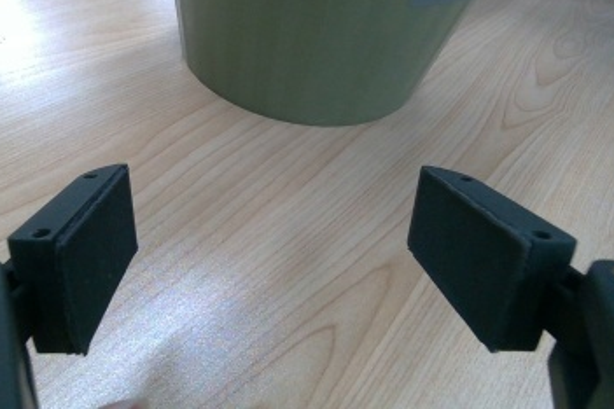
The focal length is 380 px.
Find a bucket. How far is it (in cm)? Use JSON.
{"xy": [319, 49], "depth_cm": 17.7}
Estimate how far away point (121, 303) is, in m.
0.143
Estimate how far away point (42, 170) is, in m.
0.177
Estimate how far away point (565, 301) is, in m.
0.068
